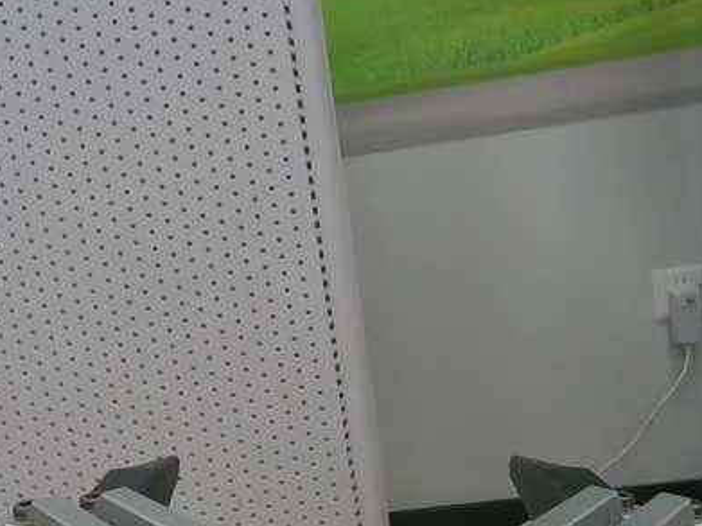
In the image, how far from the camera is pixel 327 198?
0.668 meters

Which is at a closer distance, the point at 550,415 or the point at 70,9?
the point at 70,9

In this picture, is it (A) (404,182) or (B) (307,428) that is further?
(A) (404,182)

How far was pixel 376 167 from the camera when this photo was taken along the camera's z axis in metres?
1.177

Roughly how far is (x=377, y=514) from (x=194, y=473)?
0.634 ft

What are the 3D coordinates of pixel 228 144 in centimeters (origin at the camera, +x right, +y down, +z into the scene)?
(-11.3, -10.8, 65.5)

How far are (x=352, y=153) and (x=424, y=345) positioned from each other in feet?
1.131

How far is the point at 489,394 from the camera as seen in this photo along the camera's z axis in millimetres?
1222

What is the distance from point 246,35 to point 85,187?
20.6 cm

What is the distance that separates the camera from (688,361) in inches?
47.46

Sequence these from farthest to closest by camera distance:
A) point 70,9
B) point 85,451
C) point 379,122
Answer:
point 379,122 → point 85,451 → point 70,9

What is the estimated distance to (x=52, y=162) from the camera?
2.156 feet

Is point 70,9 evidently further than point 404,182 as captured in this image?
No

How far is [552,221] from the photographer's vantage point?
1184mm

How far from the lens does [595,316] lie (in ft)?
3.943

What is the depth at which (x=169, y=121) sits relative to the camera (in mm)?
652

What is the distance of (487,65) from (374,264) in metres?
0.364

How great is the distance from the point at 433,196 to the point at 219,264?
586mm

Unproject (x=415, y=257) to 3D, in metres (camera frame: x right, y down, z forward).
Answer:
(0.106, -0.007, 1.195)

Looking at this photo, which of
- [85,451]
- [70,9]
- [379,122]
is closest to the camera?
[70,9]

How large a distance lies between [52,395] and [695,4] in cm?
108.2

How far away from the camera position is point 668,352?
1206 millimetres

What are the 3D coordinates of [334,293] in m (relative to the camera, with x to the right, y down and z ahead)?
(-0.016, 0.030, 0.676)
